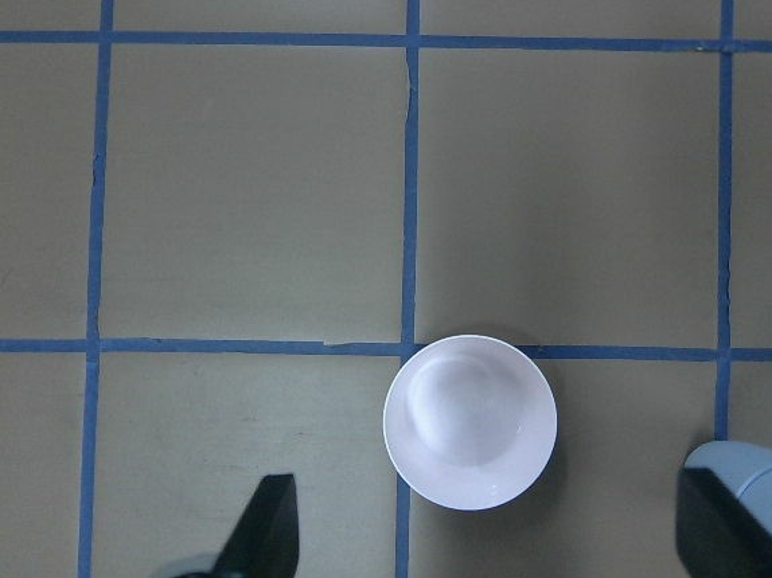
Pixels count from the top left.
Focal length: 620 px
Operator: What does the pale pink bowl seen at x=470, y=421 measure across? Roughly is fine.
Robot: I'd say 5 inches.
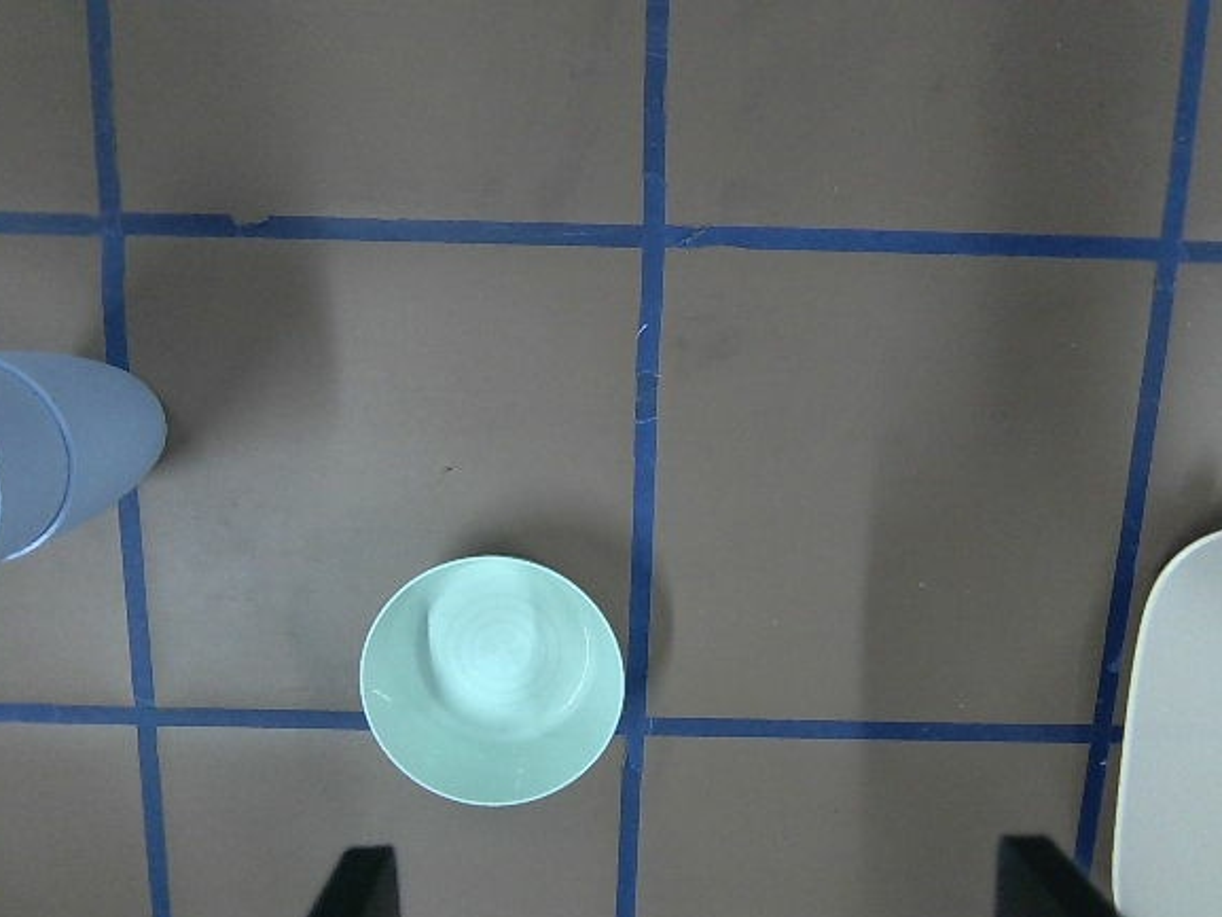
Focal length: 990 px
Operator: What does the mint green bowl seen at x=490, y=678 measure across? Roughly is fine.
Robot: I'd say 5 inches.
